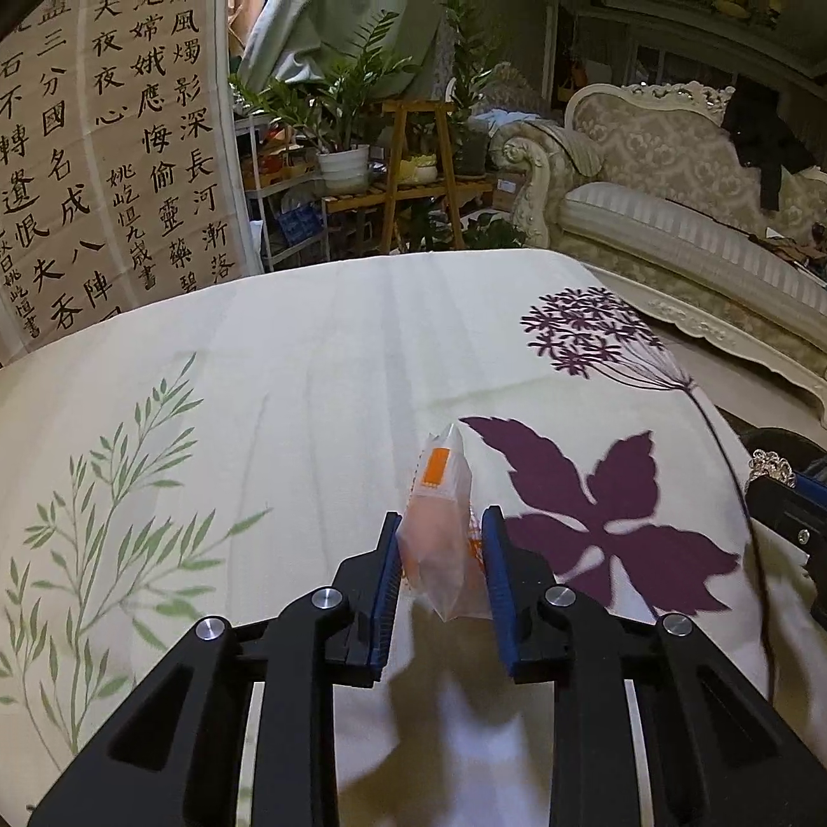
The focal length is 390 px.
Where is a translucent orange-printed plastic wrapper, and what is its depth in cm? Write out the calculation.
Position in the image: (438, 532)
Endpoints: (397, 531), (475, 520)
Size in the image = sqrt((475 - 397)^2 + (531 - 520)^2) = 79 px
True size ≈ 2.3 cm
Depth = focal length * true size / size in the image = 390 * 2.3 / 79 = 11.4 cm
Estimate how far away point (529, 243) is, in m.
1.433
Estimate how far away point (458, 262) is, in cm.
31.4
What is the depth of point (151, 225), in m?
0.586
